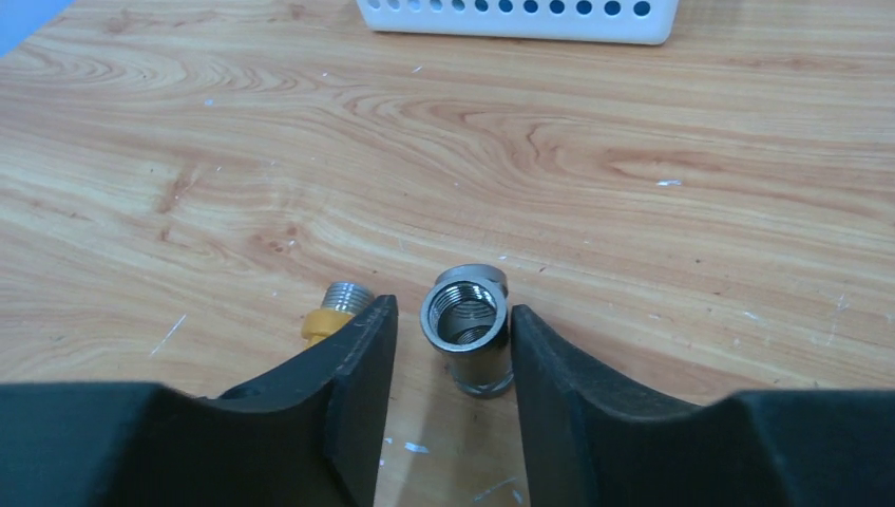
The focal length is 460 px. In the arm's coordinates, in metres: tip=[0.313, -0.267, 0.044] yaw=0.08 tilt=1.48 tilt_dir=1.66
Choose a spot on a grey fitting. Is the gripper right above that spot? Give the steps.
Grey fitting: pixel (464, 312)
Spot straight below the gripper: (453, 314)
Gap right in the image ≈ 0.003 m
Gap up in the image ≈ 0.002 m
Image right, in the arm's axes = (cos(yaw), sin(yaw)) = (cos(0.08), sin(0.08)) = (0.997, 0.080)
Image up, in the arm's axes = (-sin(yaw), cos(yaw)) = (-0.080, 0.997)
Move = gap right × image right + gap up × image up = 0.003 × (0.997, 0.080) + 0.002 × (-0.080, 0.997) = (0.003, 0.002) m
Target = tip + move = (0.313, -0.267) + (0.003, 0.002) = (0.316, -0.265) m
Length of the move = √(0.003² + 0.002²) = 0.004 m
Lined up (within 0.02 m)? 0.004 < 0.02, so yes
